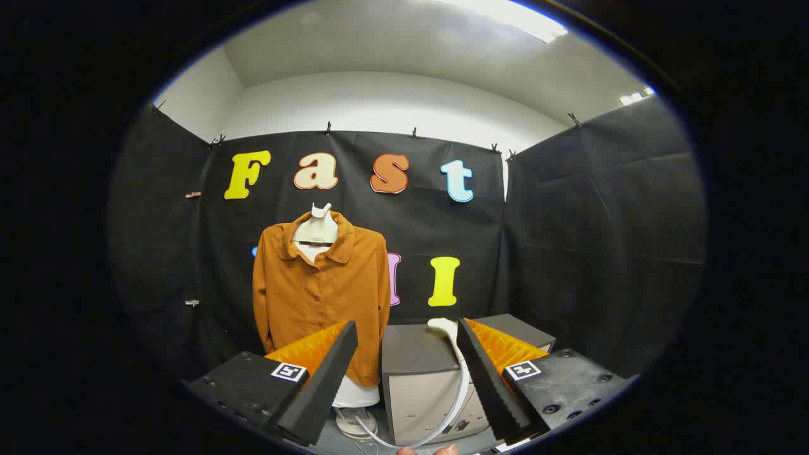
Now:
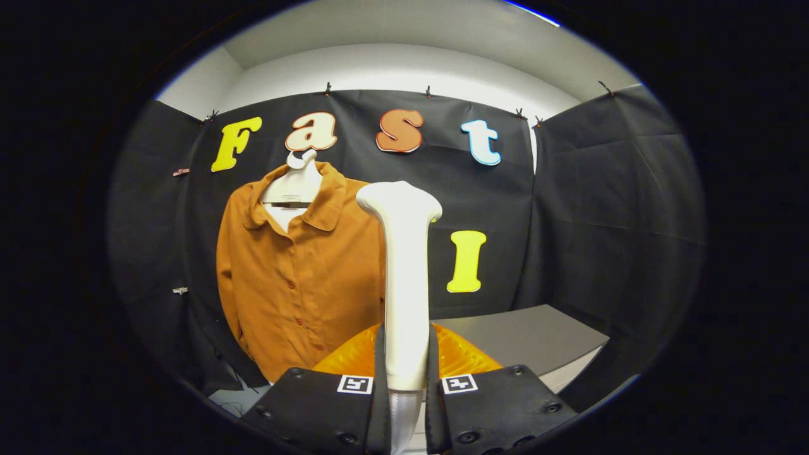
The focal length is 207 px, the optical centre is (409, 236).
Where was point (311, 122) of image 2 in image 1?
[315, 162]
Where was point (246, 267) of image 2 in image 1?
[280, 286]
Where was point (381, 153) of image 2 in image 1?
[374, 193]
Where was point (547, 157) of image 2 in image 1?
[516, 189]
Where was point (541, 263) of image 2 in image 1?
[509, 281]
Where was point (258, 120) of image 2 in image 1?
[267, 154]
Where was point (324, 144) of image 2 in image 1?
[327, 184]
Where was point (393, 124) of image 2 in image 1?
[384, 168]
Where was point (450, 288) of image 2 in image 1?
[431, 302]
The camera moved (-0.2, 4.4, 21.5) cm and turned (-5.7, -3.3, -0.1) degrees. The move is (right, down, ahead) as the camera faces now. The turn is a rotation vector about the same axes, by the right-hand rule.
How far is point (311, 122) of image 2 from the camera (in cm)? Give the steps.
In image 1: (315, 162)
Lens distortion: too large to triangulate
Depth ≈ 72.9 cm
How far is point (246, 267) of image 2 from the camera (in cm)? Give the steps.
In image 1: (280, 286)
Lens distortion: too large to triangulate
Depth ≈ 35.1 cm
